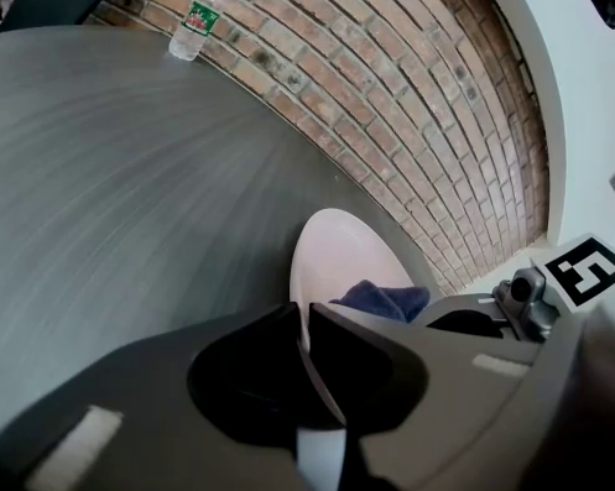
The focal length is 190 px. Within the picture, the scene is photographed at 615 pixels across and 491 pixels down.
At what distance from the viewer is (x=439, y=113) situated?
37.8 cm

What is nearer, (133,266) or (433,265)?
(133,266)

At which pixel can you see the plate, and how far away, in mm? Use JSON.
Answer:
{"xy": [335, 262], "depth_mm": 202}

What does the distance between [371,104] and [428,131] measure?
0.192m

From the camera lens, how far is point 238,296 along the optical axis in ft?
0.402

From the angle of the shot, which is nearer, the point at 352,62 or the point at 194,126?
the point at 194,126

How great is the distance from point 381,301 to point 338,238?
4.08 inches

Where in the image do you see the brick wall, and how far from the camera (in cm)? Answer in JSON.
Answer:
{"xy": [397, 64], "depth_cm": 30.4}

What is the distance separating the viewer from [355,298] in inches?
5.23

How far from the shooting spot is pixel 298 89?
1.196ft

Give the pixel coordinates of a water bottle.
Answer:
(199, 12)

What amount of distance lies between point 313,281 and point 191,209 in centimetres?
11.7

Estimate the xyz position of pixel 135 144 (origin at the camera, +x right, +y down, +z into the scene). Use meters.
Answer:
(-0.144, -0.079, 0.105)

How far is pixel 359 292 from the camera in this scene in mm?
135

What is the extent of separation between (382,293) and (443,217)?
0.710m

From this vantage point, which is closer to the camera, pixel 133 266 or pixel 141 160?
pixel 133 266

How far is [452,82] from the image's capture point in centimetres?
31.0

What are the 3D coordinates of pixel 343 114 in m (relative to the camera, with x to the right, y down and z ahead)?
(0.097, -0.338, 0.408)

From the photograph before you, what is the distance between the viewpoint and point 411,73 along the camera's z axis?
12.39 inches

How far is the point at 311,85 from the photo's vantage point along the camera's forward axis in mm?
357
